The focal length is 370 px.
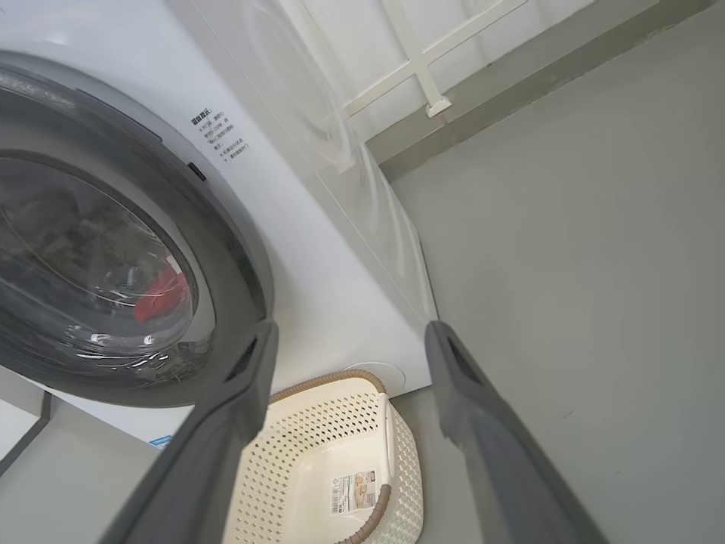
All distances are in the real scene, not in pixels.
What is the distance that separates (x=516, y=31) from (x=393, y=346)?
1.121 meters

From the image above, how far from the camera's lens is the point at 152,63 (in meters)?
0.294

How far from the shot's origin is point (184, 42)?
288 millimetres

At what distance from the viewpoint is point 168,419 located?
2.104 feet

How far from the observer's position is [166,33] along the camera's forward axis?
281 mm

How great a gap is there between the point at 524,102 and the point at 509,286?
25.35 inches

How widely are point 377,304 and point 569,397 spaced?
26.6cm

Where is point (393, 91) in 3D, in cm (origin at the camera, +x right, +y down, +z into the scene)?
(9.6, -56.5, 116.3)

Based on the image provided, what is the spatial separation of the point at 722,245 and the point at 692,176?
0.155m

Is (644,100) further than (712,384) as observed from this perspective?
Yes

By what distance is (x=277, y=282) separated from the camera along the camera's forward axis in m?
0.444

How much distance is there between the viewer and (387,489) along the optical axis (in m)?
0.404

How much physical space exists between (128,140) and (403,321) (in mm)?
363

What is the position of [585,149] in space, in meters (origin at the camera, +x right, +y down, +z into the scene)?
(0.455, -0.250, 0.776)

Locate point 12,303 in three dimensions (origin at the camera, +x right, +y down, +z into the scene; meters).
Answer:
(-0.487, 0.044, 0.475)

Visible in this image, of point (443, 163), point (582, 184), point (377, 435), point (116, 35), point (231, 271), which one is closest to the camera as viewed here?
point (116, 35)

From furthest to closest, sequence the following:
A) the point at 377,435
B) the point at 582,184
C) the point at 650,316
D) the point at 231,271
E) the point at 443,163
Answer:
the point at 443,163
the point at 582,184
the point at 377,435
the point at 650,316
the point at 231,271

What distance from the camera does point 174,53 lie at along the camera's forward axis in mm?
289

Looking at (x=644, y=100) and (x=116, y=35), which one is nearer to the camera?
(x=116, y=35)

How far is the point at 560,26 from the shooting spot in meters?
1.085

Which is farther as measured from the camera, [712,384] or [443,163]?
[443,163]

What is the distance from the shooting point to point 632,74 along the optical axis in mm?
850
